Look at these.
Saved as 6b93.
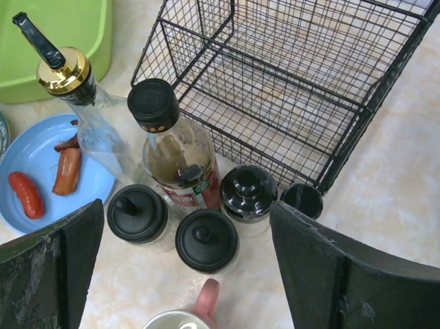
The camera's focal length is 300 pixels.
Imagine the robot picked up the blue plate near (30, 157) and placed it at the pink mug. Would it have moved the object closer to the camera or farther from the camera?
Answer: closer
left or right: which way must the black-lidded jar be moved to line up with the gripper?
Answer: left
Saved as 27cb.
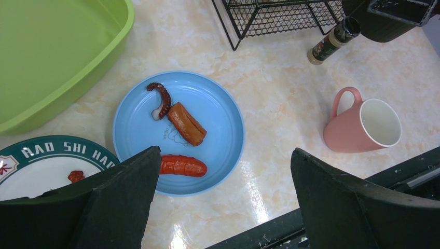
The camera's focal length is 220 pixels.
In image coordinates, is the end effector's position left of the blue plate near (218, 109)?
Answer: No.
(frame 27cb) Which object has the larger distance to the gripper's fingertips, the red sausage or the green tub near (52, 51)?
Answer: green tub
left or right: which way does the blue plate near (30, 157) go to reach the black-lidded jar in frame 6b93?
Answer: right
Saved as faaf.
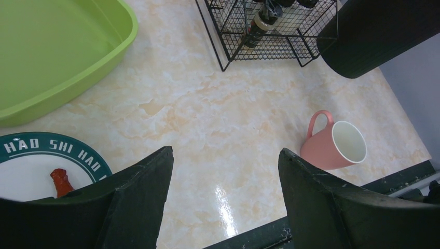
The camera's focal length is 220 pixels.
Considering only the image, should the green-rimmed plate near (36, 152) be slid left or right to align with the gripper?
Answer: right
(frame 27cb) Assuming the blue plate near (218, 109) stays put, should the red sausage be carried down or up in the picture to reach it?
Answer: up
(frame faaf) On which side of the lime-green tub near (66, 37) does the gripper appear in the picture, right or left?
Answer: right
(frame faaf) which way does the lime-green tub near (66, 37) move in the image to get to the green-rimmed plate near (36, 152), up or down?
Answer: down
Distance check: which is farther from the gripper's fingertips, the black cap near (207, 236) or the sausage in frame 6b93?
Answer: sausage
